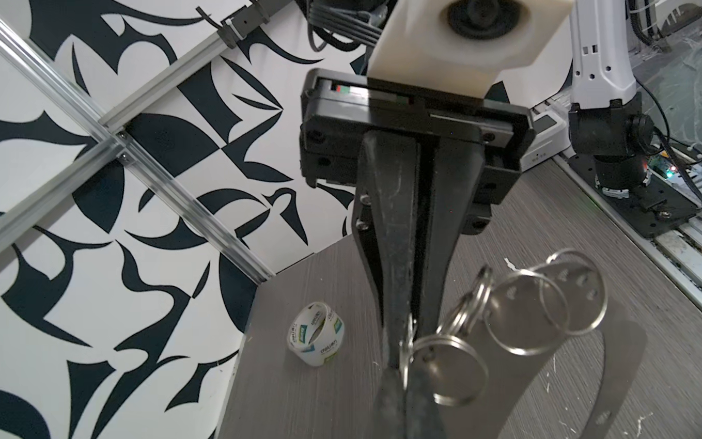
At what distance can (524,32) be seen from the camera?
77 mm

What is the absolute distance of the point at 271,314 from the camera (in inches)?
31.41

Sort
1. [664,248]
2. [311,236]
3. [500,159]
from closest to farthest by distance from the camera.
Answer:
1. [500,159]
2. [664,248]
3. [311,236]

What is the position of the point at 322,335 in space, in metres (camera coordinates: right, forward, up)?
(-0.040, 0.585, -0.174)

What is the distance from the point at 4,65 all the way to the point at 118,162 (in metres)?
0.203

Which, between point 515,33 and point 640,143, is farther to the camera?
point 640,143

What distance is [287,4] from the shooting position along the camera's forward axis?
621 mm

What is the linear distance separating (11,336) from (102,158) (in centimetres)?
30.8

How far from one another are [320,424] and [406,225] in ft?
1.629

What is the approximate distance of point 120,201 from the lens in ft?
2.401

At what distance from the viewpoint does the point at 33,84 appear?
683mm

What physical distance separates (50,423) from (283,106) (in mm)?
554

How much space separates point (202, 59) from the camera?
663 millimetres

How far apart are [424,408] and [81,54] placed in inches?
33.16

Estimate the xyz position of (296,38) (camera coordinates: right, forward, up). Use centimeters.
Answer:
(-9.7, 65.1, 31.8)

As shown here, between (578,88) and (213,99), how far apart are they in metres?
0.648

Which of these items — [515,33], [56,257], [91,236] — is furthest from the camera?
[91,236]

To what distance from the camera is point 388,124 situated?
0.129 m

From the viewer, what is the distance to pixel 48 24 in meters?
0.658

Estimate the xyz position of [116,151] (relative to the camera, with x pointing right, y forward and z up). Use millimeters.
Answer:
(-446, 744, 128)

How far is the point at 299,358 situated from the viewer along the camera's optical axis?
0.652m

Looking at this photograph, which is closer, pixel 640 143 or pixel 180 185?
pixel 640 143
